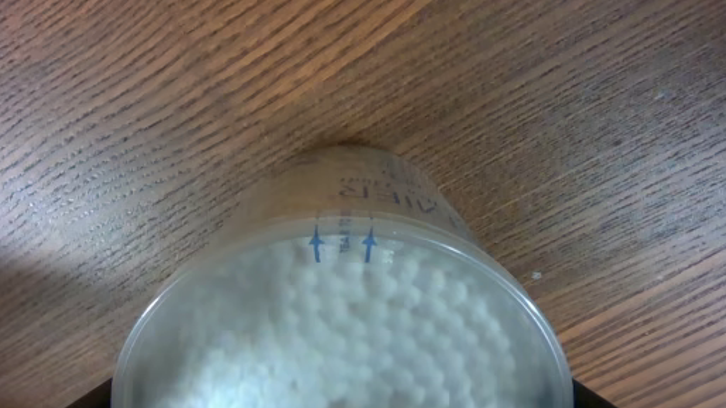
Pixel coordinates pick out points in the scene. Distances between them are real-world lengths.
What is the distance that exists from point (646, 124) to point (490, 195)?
0.052m

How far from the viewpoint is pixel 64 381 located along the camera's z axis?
0.560 feet

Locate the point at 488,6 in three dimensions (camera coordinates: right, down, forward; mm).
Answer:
(36, -57, 134)

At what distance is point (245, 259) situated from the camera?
73 mm

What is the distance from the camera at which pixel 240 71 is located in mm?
139

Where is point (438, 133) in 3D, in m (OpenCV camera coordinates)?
(0.024, -0.022, 0.145)

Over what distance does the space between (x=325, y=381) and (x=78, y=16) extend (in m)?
0.127

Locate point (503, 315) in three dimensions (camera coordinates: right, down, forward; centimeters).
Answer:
(2.3, 1.8, 7.5)

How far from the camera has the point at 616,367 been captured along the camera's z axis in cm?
17.2

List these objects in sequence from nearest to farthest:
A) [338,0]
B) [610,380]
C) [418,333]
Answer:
[418,333] → [338,0] → [610,380]

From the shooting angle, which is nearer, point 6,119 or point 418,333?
point 418,333

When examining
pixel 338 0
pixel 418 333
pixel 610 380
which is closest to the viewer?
pixel 418 333

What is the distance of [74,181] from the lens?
0.148m

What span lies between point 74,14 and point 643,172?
7.15 inches

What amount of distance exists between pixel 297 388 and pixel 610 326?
13.6cm

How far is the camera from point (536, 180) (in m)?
0.150

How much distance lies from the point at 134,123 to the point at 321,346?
10.5 cm

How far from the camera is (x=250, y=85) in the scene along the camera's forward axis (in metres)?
0.140

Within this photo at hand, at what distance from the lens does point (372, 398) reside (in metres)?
0.079

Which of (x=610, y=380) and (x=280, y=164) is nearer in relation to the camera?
(x=280, y=164)

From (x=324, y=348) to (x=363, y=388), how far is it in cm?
1.1

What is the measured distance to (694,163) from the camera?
0.489 ft
